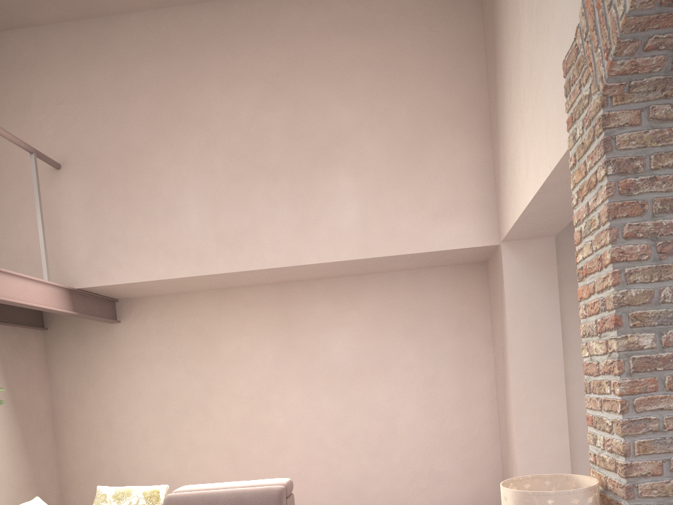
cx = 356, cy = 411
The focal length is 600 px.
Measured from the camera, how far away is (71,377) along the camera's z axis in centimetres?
545

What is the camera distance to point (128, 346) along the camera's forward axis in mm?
5389

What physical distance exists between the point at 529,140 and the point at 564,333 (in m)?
1.60

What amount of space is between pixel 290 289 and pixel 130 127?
5.69ft

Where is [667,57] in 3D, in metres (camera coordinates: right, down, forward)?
(1.03, -1.18, 1.98)

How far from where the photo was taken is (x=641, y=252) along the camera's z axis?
2.12 meters

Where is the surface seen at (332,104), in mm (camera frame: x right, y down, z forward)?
(-178, -2300, 4458)

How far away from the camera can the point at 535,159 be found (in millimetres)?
3135

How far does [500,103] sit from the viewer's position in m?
3.95

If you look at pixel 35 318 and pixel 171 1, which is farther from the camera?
pixel 35 318

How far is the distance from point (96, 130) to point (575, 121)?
3.77m

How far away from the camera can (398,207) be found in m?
4.46

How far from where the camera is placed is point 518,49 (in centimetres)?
331

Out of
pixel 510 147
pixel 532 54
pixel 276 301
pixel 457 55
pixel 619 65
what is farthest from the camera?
pixel 276 301

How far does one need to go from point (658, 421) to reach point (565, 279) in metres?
2.51

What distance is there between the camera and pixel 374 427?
5.26 m

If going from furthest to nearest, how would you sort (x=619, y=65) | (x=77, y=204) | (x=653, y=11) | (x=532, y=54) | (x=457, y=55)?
(x=77, y=204), (x=457, y=55), (x=532, y=54), (x=619, y=65), (x=653, y=11)

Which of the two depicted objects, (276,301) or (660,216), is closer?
(660,216)

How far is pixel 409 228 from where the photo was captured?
4.47 meters

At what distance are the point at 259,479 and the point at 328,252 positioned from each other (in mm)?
2105

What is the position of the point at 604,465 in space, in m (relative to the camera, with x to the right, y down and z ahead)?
(0.99, 0.21, 2.39)

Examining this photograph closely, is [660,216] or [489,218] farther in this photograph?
[489,218]

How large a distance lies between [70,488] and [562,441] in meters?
4.34
